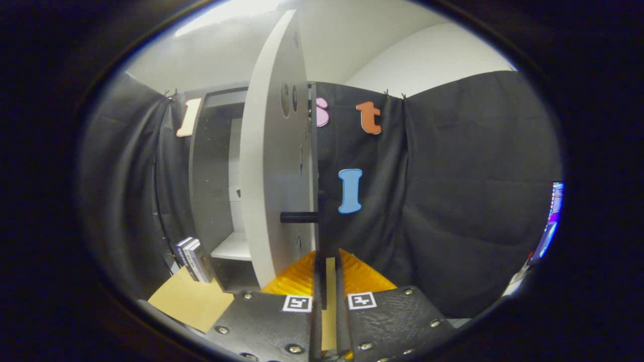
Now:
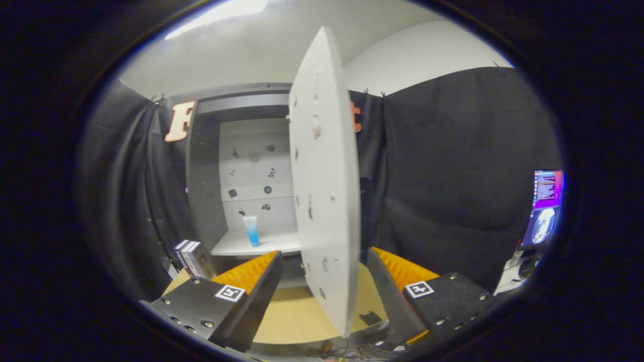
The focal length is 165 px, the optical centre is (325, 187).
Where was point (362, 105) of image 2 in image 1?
[382, 107]
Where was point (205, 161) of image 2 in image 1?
[212, 158]
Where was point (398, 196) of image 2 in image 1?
[416, 204]
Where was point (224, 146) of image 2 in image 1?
[235, 143]
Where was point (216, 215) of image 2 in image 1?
[221, 215]
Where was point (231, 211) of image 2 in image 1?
[237, 211]
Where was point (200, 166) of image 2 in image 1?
[206, 163]
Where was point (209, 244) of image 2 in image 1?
[209, 245]
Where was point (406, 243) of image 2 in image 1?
[419, 254]
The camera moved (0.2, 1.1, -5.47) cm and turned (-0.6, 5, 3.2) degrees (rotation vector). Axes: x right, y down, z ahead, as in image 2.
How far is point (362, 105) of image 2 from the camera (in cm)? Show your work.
Same point in image 1: (382, 107)
Lens distortion: too large to triangulate
Estimated depth ≈ 100.0 cm
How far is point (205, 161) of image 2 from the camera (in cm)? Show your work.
Same point in image 1: (212, 158)
Lens distortion: too large to triangulate
Estimated depth ≈ 51.1 cm
